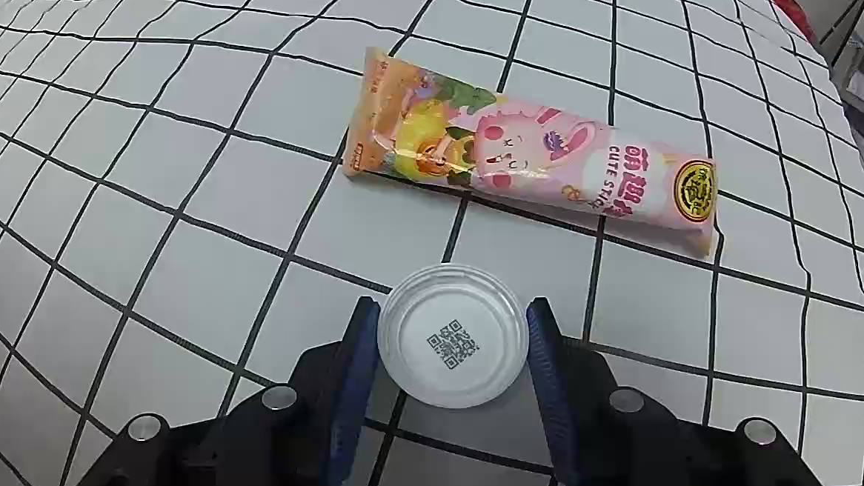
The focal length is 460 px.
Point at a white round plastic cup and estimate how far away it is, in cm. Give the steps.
Position in the image: (450, 323)
Edge pixels: (453, 264), (453, 407)
Span in pixels = 407 − 264 = 143 px
Actual span ≈ 3.9 cm
Depth = focal length × actual span ÷ span in pixels = 460 × 3.9 ÷ 143 = 12.5 cm
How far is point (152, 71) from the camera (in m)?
0.17
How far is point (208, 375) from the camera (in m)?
0.11
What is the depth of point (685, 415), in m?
0.12
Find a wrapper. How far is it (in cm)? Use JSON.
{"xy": [418, 126], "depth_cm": 13.6}
